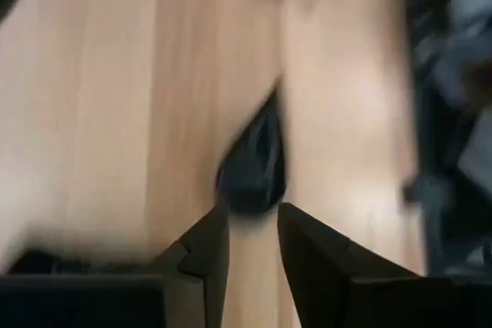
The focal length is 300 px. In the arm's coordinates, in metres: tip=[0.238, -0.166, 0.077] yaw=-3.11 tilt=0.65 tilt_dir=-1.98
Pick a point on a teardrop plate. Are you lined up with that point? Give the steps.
Teardrop plate: at (254, 169)
Going straight down, the gripper lands at: (202, 226)
Error right in the picture ≈ 0.030 m
Error up in the picture ≈ 0.037 m
Picture right, in the arm's axes = (cos(yaw), sin(yaw)) = (cos(-3.11), sin(-3.11)) = (-1.000, -0.032)
Picture up, in the arm's axes = (-sin(yaw), cos(yaw)) = (0.032, -1.000)
Move = error right × picture right + error up × picture up = 0.030 × (-1.000, -0.032) + 0.037 × (0.032, -1.000) = (-0.029, -0.038) m
Goal = tip + move = (0.238, -0.166) + (-0.029, -0.038) = (0.209, -0.204) m
Distance to move = √((-0.029)² + (-0.038)²) = 0.048 m
Lined up (within 0.02 m)? 0.048 ≥ 0.02, so no
